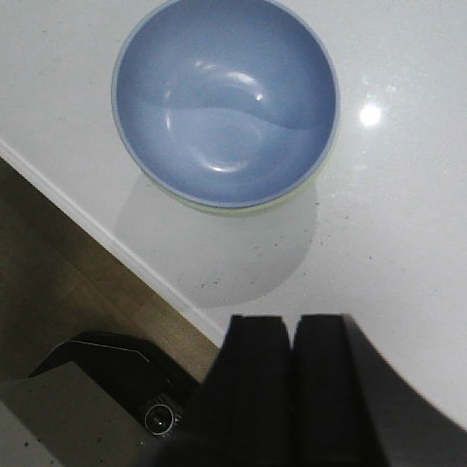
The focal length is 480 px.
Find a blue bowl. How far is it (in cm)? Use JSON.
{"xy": [224, 83], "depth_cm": 34.3}
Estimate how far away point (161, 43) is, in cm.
30.3
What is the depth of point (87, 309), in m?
1.01
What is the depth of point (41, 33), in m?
0.39
